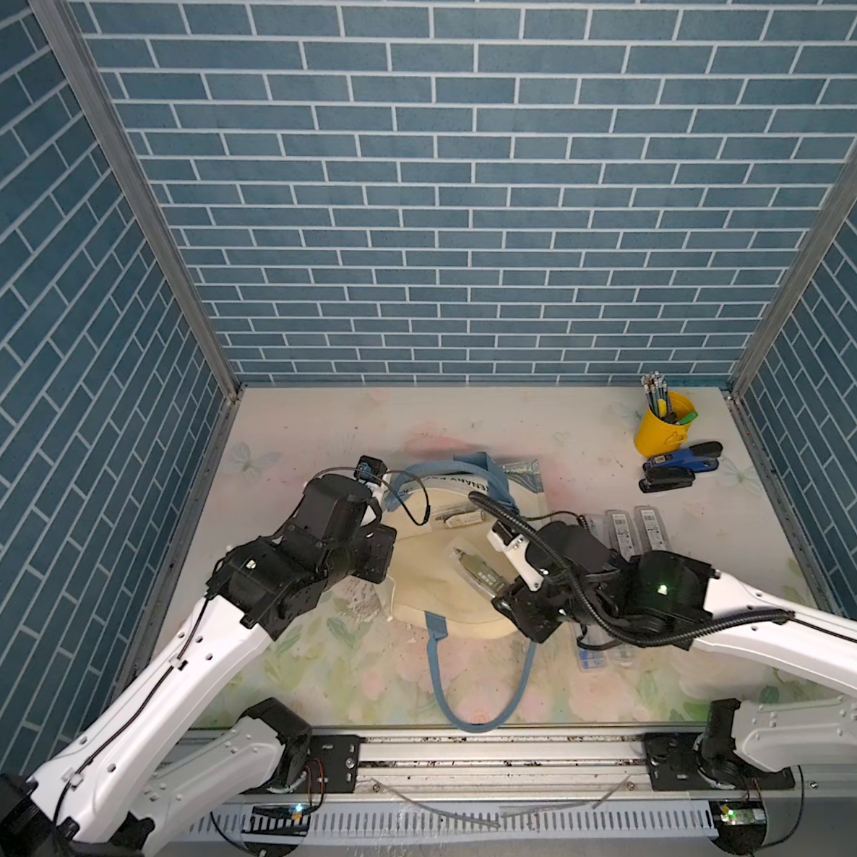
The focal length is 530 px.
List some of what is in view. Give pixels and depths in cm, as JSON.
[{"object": "aluminium base rail", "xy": [444, 793], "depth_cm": 73.7}, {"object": "blue stapler", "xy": [704, 456], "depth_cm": 107.2}, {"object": "yellow pen holder cup", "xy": [655, 437], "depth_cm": 104.6}, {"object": "black stapler", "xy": [657, 478], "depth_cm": 104.8}]
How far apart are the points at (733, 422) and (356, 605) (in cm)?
89.1
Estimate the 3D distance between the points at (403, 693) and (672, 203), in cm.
94.0
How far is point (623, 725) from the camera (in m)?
0.800
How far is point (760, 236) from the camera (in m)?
1.004
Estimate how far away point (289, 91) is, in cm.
81.1
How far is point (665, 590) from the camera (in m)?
0.498
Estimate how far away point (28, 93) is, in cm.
69.8
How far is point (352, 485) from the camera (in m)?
0.577
